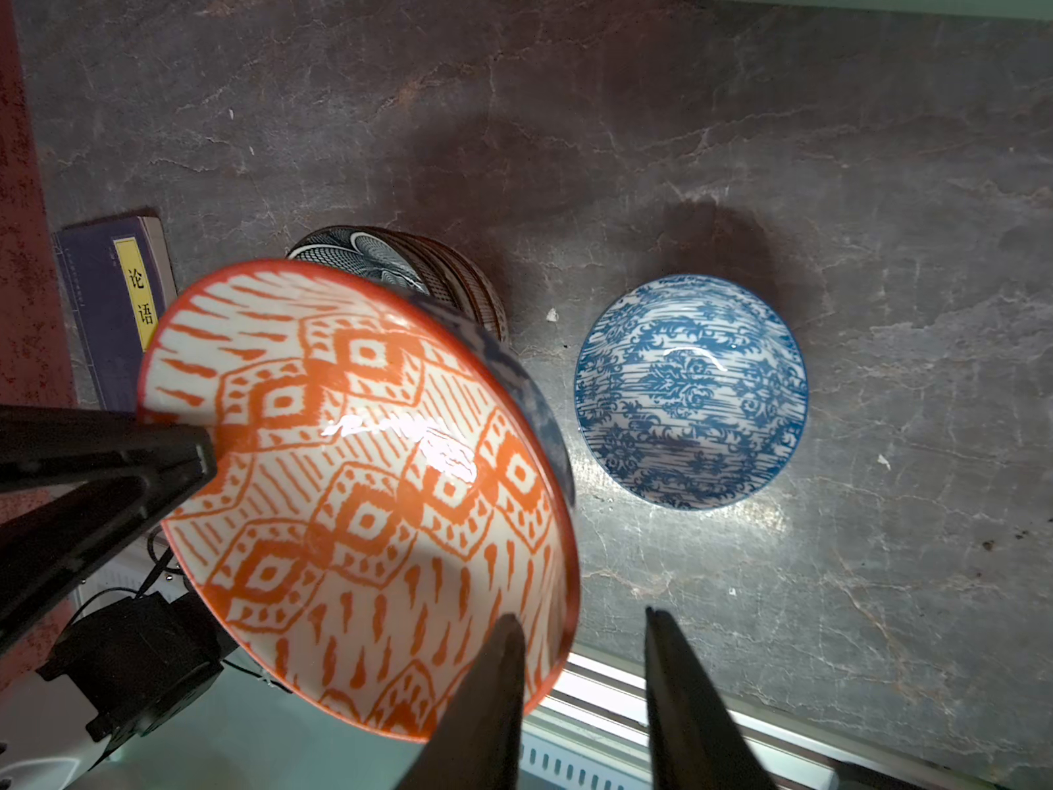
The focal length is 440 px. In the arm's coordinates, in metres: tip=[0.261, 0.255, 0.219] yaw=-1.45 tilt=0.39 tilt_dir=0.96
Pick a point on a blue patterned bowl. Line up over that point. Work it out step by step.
Blue patterned bowl: at (693, 388)
Spot straight below the gripper: (580, 641)
Error right in the image ≈ 0.011 m
Error up in the image ≈ 0.012 m
Image right, in the arm's axes = (cos(yaw), sin(yaw)) = (cos(-1.45), sin(-1.45)) = (0.121, -0.993)
Image up, in the arm's axes = (-sin(yaw), cos(yaw)) = (0.993, 0.121)
Move = error right × image right + error up × image up = 0.011 × (0.121, -0.993) + 0.012 × (0.993, 0.121) = (0.013, -0.009) m
New position = tip + move = (0.261, 0.255) + (0.013, -0.009) = (0.274, 0.246) m
Length of the move = √(0.013² + (-0.009)²) = 0.016 m
Lined up before the move (within 0.02 m)? 0.016 < 0.02, so yes
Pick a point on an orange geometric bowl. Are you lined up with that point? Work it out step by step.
Orange geometric bowl: at (377, 525)
Spot straight below the gripper: (580, 641)
Error right in the image ≈ -0.082 m
Error up in the image ≈ -0.005 m, ignoring height (the point only appears above the landing spot because of the viewpoint)
Image right, in the arm's axes = (cos(yaw), sin(yaw)) = (cos(-1.45), sin(-1.45)) = (0.121, -0.993)
Image up, in the arm's axes = (-sin(yaw), cos(yaw)) = (0.993, 0.121)
Move = error right × image right + error up × image up = -0.082 × (0.121, -0.993) + (-0.005) × (0.993, 0.121) = (-0.015, 0.081) m
New position = tip + move = (0.261, 0.255) + (-0.015, 0.081) = (0.246, 0.336) m
Length of the move = √((-0.015)² + 0.081²) = 0.082 m
Lined up (within 0.02 m)? 0.082 ≥ 0.02, so no
